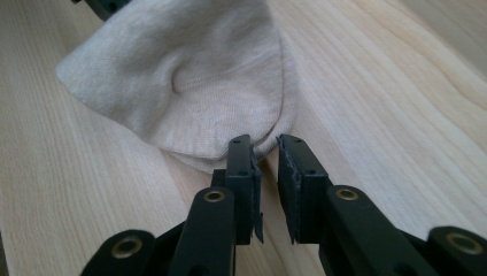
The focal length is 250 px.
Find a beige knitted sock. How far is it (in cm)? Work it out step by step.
Pixel: (182, 70)
Edges: (66, 86), (296, 86)
Size in the image = 296 - 66 = 230 px
Actual size ≈ 7.8 cm
Distance from the camera = focal length × actual size / size in the image = 250 × 7.8 / 230 = 8.5 cm
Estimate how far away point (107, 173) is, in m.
0.122
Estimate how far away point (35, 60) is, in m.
0.147
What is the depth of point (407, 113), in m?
0.123
